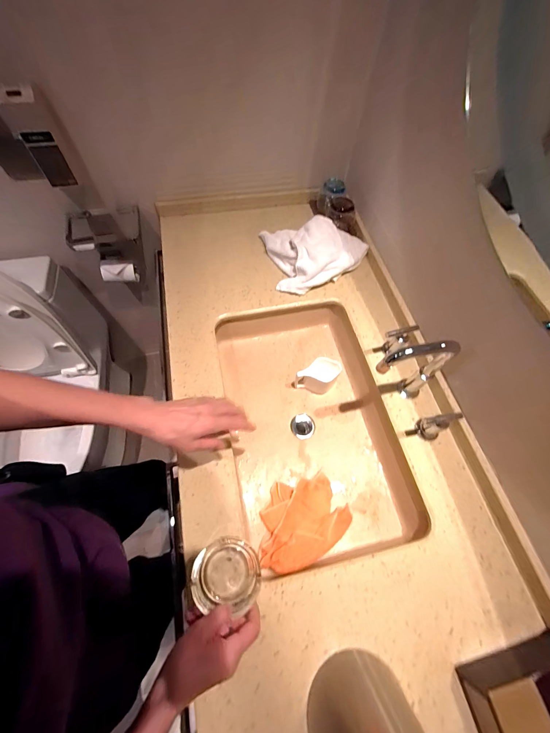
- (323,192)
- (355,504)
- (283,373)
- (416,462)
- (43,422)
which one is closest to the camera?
(43,422)

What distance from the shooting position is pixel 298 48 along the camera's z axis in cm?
74.5

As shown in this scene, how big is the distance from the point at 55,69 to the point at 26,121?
16.5cm

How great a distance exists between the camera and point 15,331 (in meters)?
0.901

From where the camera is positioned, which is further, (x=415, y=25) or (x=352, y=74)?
(x=352, y=74)

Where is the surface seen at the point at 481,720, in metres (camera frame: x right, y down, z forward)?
(0.295, 0.506, 0.417)

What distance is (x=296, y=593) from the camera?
1.644 feet

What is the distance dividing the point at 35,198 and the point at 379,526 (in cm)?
132.1

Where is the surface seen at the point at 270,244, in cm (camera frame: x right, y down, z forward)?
(-1.3, -34.6, 82.6)

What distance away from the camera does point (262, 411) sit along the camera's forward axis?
759 mm

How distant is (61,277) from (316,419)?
3.429 feet

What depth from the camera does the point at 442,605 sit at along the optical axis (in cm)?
50.3

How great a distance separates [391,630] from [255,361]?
616 mm

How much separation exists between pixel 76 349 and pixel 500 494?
1.185 metres

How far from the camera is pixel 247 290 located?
79.0 centimetres

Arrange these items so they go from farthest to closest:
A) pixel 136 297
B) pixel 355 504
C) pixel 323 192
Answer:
1. pixel 136 297
2. pixel 323 192
3. pixel 355 504

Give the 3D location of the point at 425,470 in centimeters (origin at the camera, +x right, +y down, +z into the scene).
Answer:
(31.1, 21.5, 60.1)

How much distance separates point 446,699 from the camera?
1.513 ft

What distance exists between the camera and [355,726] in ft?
1.373

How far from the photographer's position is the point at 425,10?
643mm

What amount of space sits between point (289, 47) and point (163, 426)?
3.194 ft

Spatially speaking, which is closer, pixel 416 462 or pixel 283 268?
pixel 416 462

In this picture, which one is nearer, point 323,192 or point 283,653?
point 283,653
